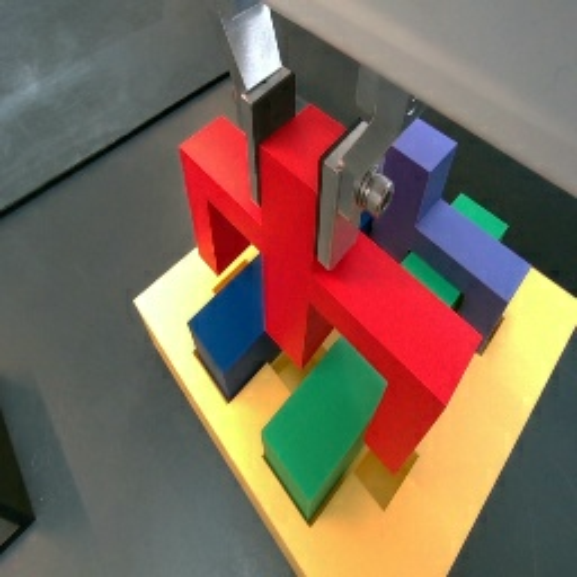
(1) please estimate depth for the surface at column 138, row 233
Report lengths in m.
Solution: 0.366 metres
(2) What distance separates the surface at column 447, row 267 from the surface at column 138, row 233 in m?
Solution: 0.294 metres
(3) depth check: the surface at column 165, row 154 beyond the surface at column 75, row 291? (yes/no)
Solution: yes
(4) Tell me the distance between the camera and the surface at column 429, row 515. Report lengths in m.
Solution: 0.187 metres
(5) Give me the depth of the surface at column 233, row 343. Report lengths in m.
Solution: 0.209 metres
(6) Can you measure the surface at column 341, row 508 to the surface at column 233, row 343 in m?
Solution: 0.091 metres
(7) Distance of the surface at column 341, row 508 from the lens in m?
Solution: 0.190 metres
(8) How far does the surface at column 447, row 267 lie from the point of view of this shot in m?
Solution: 0.220 metres
